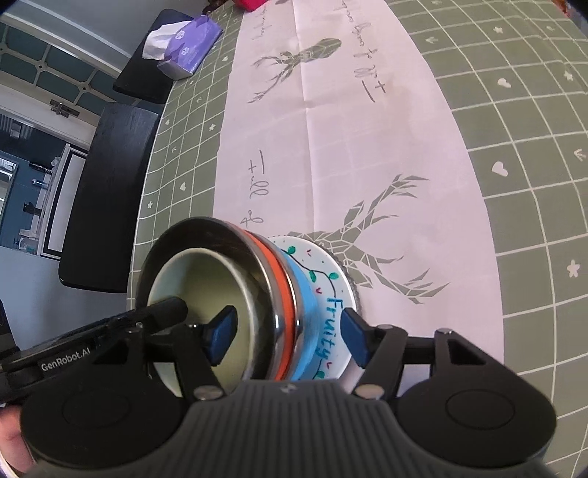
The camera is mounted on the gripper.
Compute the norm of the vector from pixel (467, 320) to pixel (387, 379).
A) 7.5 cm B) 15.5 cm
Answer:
B) 15.5 cm
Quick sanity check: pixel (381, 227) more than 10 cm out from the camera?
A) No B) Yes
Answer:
B) Yes
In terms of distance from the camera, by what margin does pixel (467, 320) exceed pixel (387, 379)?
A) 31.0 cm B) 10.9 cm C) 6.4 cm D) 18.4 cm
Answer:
B) 10.9 cm
